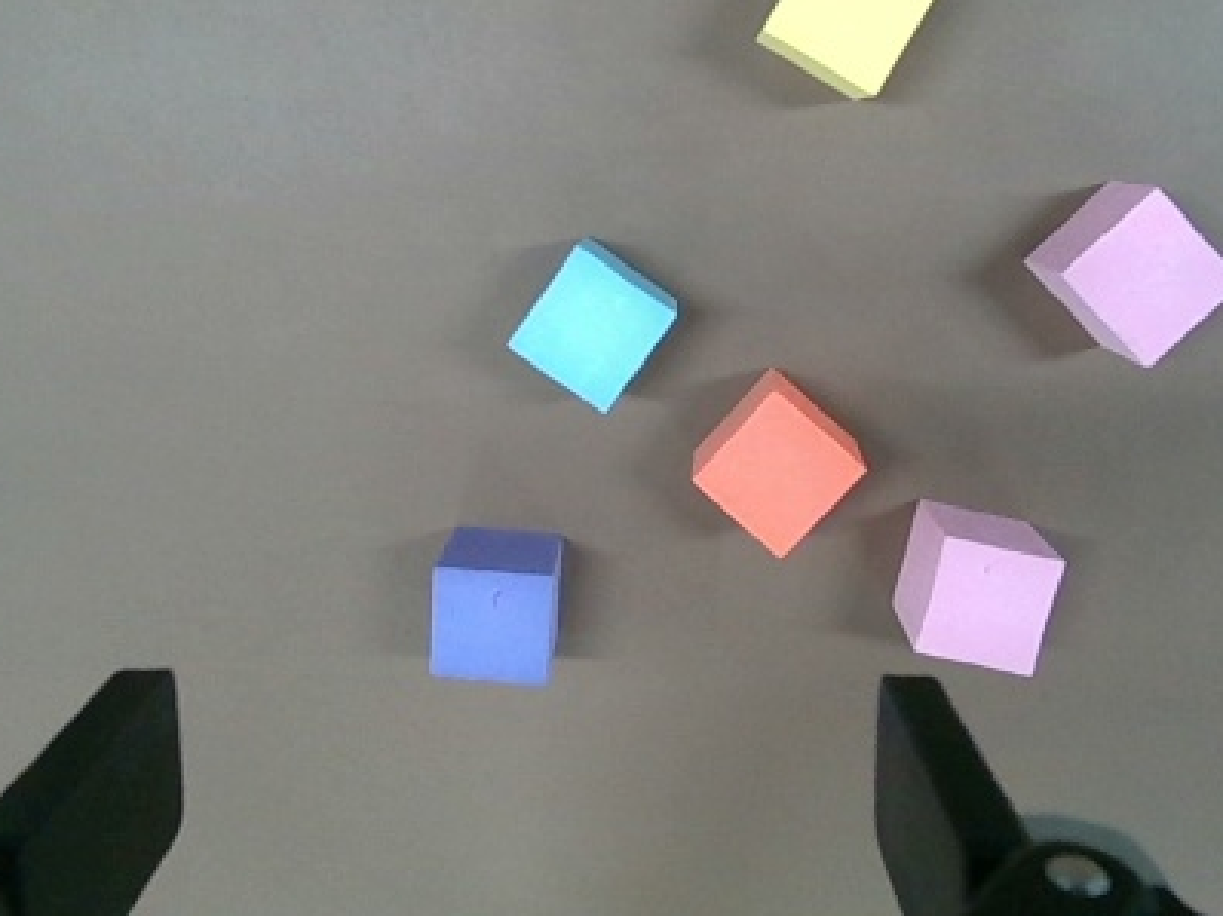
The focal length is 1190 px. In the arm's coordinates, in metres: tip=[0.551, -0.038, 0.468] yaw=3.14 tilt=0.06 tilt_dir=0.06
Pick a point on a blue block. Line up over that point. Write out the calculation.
Blue block: at (602, 314)
Spot straight below the gripper: (630, 344)
Error right in the image ≈ -0.013 m
Error up in the image ≈ 0.015 m
Image right, in the arm's axes = (cos(yaw), sin(yaw)) = (cos(3.14), sin(3.14)) = (-1.000, 0.002)
Image up, in the arm's axes = (-sin(yaw), cos(yaw)) = (-0.002, -1.000)
Move = error right * image right + error up * image up = -0.013 * (-1.000, 0.002) + 0.015 * (-0.002, -1.000) = (0.013, -0.015) m
New position = tip + move = (0.551, -0.038) + (0.013, -0.015) = (0.564, -0.053) m
Length of the move = sqrt(0.013^2 + (-0.015)^2) = 0.01985 m
Already lined up (within 0.02 m)? 0.01985 < 0.02, so yes
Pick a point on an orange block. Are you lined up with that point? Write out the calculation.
Orange block: at (780, 464)
Spot straight below the gripper: (630, 344)
Error right in the image ≈ 0.072 m
Error up in the image ≈ -0.060 m
Image right, in the arm's axes = (cos(yaw), sin(yaw)) = (cos(3.14), sin(3.14)) = (-1.000, 0.002)
Image up, in the arm's axes = (-sin(yaw), cos(yaw)) = (-0.002, -1.000)
Move = error right * image right + error up * image up = 0.072 * (-1.000, 0.002) + (-0.060) * (-0.002, -1.000) = (-0.072, 0.060) m
New position = tip + move = (0.551, -0.038) + (-0.072, 0.060) = (0.479, 0.022) m
Length of the move = sqrt((-0.072)^2 + 0.060^2) = 0.094 m
Lined up (within 0.02 m)? 0.094 >= 0.02, so no
